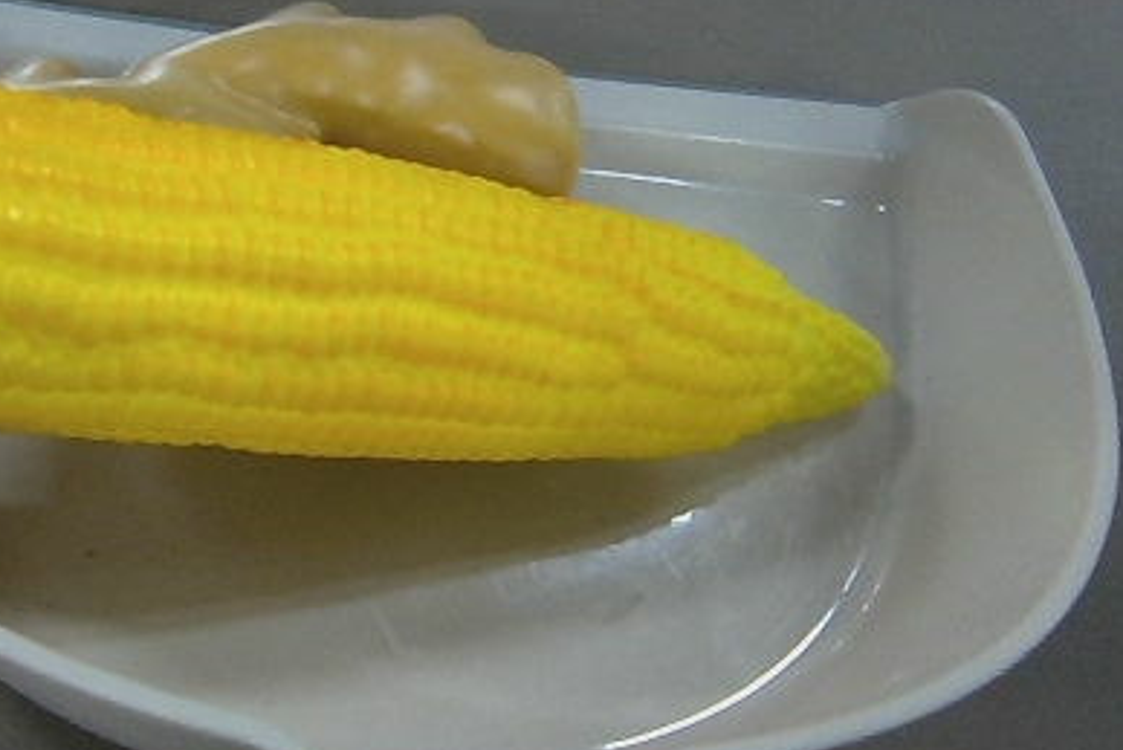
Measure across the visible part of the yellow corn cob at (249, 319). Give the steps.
Physical size ≈ 4.7 cm
Opposite edges: (235, 446), (270, 138)
Size in the image = √((270 − 235)² + (446 − 138)²) = 310 px
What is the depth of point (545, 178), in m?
0.233
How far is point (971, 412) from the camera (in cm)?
25.4
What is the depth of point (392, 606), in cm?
23.6
